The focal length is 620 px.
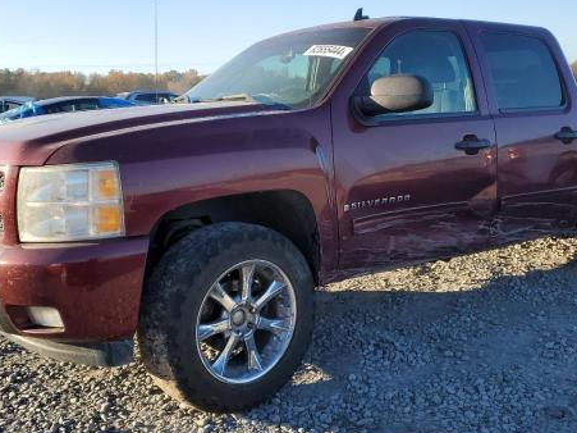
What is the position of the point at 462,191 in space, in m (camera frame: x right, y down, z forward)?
(1.07, -0.15, 3.79)

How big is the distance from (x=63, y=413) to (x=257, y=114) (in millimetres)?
1720

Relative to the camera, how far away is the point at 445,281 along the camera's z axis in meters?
4.98

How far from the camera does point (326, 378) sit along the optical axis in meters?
3.38

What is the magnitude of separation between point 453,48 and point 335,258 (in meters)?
1.66

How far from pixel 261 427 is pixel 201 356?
438 mm

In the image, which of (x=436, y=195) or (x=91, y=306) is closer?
(x=91, y=306)

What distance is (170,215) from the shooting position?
2.96m

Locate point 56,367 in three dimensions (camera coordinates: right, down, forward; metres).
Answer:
(-1.29, 0.84, 3.59)

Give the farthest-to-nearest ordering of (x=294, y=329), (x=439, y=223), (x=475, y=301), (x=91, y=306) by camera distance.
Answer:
(x=475, y=301)
(x=439, y=223)
(x=294, y=329)
(x=91, y=306)

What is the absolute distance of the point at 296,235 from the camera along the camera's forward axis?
3.43m

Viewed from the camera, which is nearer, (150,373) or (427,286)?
(150,373)

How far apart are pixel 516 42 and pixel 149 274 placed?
313 cm

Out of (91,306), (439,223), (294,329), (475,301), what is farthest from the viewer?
(475,301)

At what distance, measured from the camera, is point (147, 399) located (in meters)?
3.21

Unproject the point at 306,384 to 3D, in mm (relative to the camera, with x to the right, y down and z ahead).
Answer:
(97, 897, 3326)

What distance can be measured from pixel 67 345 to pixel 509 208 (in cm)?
282

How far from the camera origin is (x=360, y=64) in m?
3.51

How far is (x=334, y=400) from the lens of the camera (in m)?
3.14

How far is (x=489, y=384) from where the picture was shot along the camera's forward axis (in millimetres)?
3267

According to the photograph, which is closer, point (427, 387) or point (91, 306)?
point (91, 306)

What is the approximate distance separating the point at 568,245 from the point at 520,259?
0.78 m

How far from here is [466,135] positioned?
12.4 feet
